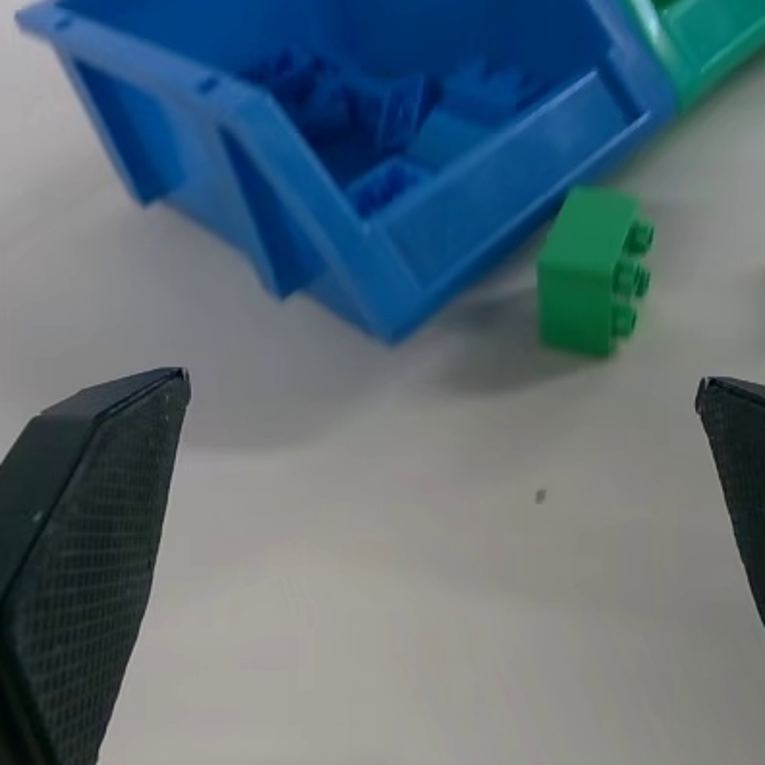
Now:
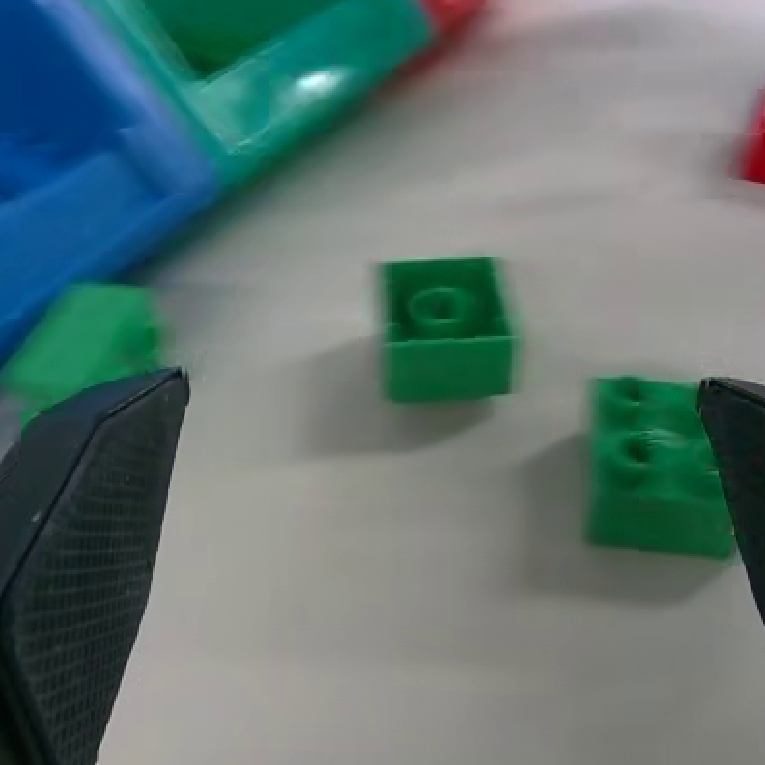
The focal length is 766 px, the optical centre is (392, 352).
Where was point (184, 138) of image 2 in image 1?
[653, 61]
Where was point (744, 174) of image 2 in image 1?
out of view
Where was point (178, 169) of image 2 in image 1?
[649, 90]
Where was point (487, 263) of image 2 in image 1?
out of view
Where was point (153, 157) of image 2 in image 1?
[629, 79]
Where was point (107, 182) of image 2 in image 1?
[591, 101]
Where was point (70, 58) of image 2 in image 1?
out of view
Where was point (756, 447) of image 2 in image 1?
on the gripper
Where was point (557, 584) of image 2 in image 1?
out of view
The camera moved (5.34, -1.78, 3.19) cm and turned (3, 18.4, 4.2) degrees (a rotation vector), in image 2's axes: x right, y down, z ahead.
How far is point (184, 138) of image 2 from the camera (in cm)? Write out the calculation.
Same point in image 1: (653, 61)
Lens distortion: small
Without the rotation = (653, 61) rotated by (-3, -18.4, -4.2) degrees = (377, 111)
Parallax in x = 377 − 184 = 193 px
Pixels from centre = 377 − 392 = -15 px
Depth = (focal length × move right − pixels from centre × move ahead) / parallax = (766 × 5.34 − (-15) × 3.19) / 193 = (4090.44 − (-47.85)) / 193 = 4138.29 / 193 = 21.4 cm
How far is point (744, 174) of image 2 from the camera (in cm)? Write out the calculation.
Same point in image 1: out of view, so can't triangulate
Depth by eye ≈ 25.6 cm
